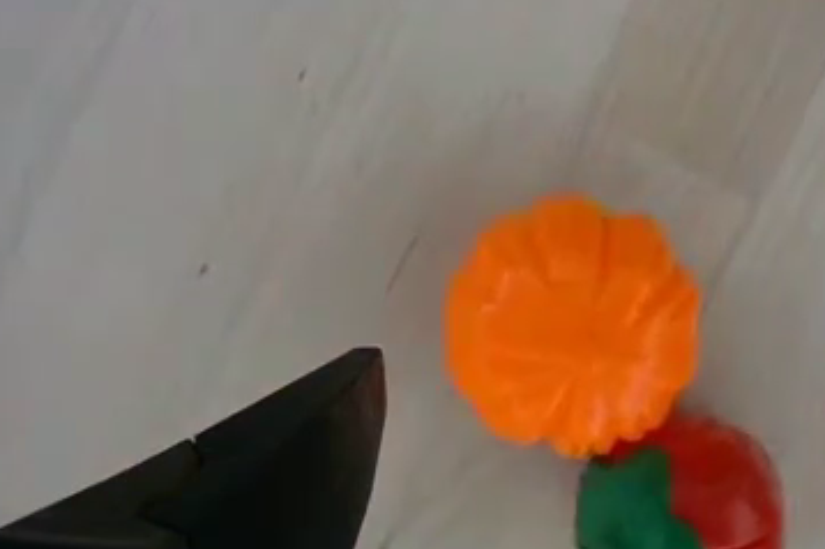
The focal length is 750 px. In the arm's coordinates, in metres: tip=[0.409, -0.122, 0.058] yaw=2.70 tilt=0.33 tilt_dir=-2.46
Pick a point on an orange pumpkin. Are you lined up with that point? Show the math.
Orange pumpkin: at (572, 321)
Going straight down, the gripper lands at: (562, 353)
Offset right in the image: about 0.002 m
Offset up in the image: about 0.005 m
Image right, in the arm's axes = (cos(yaw), sin(yaw)) = (cos(2.70), sin(2.70)) = (-0.904, 0.427)
Image up, in the arm's axes = (-sin(yaw), cos(yaw)) = (-0.427, -0.904)
Move = offset right * image right + offset up * image up = 0.002 * (-0.904, 0.427) + 0.005 * (-0.427, -0.904) = (-0.004, -0.004) m
Goal = tip + move = (0.409, -0.122) + (-0.004, -0.004) = (0.405, -0.126) m
Length of the move = sqrt((-0.004)^2 + (-0.004)^2) = 0.006 m
Lined up (within 0.02 m)? 0.006 < 0.02, so yes
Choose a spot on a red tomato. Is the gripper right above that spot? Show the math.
Red tomato: at (676, 524)
Going straight down, the gripper lands at: (562, 353)
Offset right in the image: about 0.020 m
Offset up in the image: about -0.030 m
Image right, in the arm's axes = (cos(yaw), sin(yaw)) = (cos(2.70), sin(2.70)) = (-0.904, 0.427)
Image up, in the arm's axes = (-sin(yaw), cos(yaw)) = (-0.427, -0.904)
Move = offset right * image right + offset up * image up = 0.020 * (-0.904, 0.427) + (-0.030) * (-0.427, -0.904) = (-0.005, 0.036) m
Goal = tip + move = (0.409, -0.122) + (-0.005, 0.036) = (0.404, -0.086) m
Length of the move = sqrt((-0.005)^2 + 0.036^2) = 0.036 m
Lined up (within 0.02 m)? 0.036 >= 0.02, so no
